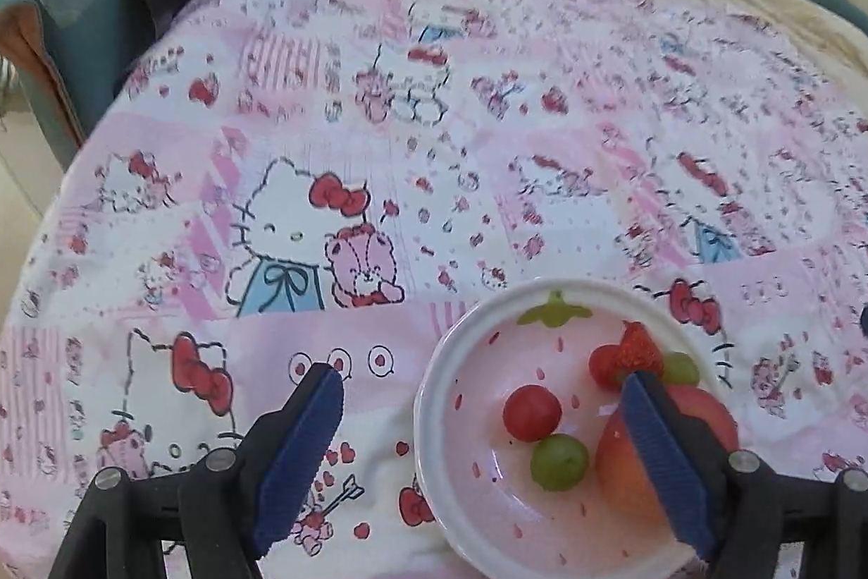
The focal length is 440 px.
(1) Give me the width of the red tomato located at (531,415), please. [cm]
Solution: 3.2 centimetres
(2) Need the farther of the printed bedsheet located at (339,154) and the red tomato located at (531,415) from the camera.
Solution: The printed bedsheet
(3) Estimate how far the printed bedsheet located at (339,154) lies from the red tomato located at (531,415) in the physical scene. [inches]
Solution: 9.2 inches
